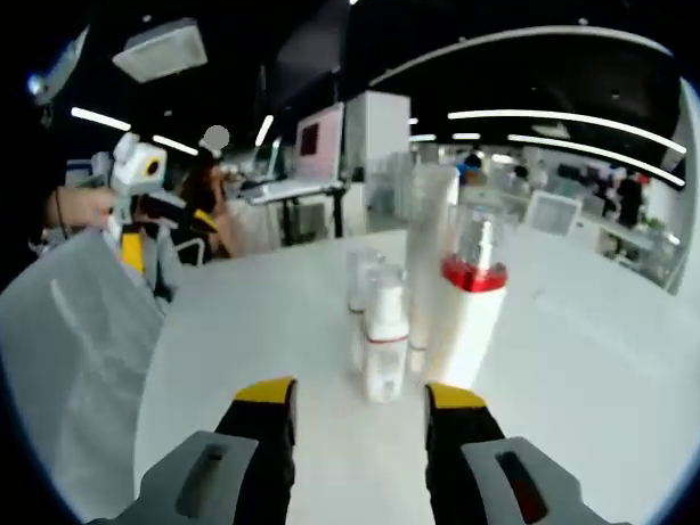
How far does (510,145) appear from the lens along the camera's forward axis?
3.609 metres

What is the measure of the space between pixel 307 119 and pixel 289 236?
1.112m

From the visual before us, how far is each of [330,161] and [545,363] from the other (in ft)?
2.311

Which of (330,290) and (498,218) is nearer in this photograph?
(498,218)

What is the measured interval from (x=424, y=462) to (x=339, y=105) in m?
0.770

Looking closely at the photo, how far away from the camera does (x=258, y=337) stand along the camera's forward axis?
271 mm

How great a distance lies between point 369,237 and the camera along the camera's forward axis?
63.9 cm

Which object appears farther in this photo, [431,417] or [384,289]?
[384,289]

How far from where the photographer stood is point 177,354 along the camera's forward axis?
0.754 feet

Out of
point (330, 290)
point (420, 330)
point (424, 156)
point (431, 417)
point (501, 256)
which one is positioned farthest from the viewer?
point (424, 156)

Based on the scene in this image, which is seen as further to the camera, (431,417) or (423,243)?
(423,243)

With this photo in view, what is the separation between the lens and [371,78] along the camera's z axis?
3448 mm

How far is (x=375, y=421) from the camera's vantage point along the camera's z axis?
0.166 metres

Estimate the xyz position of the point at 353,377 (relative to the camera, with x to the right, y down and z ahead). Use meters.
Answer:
(0.003, 0.110, 0.214)

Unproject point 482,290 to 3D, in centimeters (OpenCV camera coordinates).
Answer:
(7.9, 1.7, 12.9)

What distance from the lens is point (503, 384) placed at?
0.181m

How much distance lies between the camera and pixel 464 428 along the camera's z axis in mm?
61

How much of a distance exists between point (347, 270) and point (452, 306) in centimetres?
31.3

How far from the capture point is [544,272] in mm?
405

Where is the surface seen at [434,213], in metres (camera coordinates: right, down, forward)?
(0.058, -0.034, 0.158)

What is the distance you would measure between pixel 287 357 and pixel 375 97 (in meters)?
4.736

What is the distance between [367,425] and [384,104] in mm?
4850

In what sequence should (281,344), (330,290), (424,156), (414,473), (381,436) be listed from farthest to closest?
1. (424,156)
2. (330,290)
3. (281,344)
4. (381,436)
5. (414,473)
